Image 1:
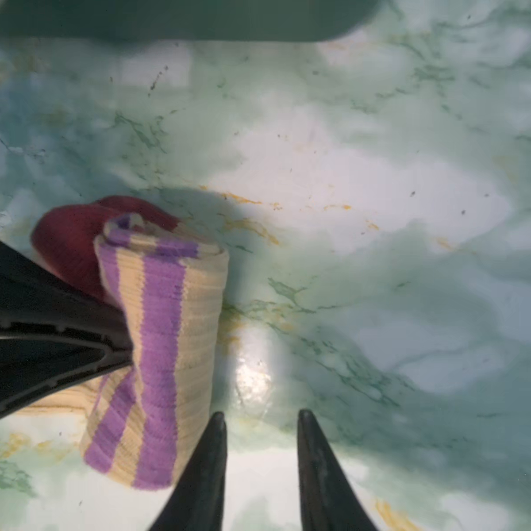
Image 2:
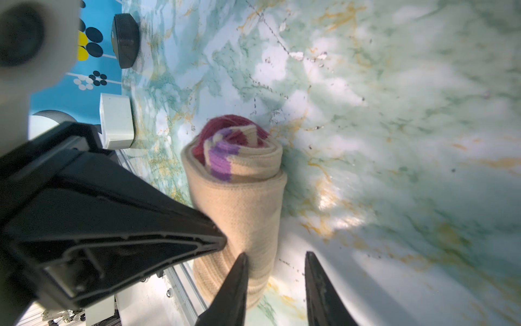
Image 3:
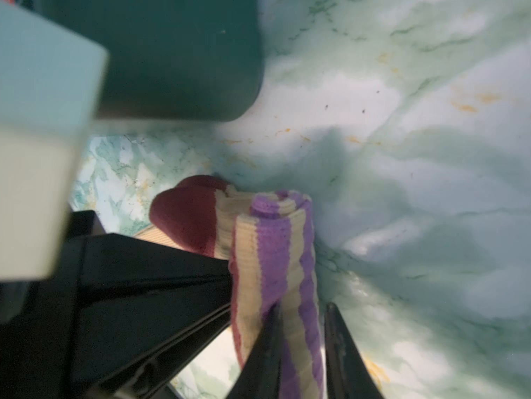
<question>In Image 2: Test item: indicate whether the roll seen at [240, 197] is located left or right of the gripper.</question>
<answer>Left, as far as I can tell.</answer>
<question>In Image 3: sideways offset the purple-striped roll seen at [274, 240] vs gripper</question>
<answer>About 0.3 inches left.</answer>
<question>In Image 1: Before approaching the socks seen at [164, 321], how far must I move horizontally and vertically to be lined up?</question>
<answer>That's 1.2 inches left and 1.0 inches up.</answer>
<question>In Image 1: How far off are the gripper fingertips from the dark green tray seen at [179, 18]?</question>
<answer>6.3 inches from the fingertips.</answer>
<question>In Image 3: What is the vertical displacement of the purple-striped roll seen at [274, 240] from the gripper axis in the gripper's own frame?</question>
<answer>Approximately 1.3 inches up.</answer>
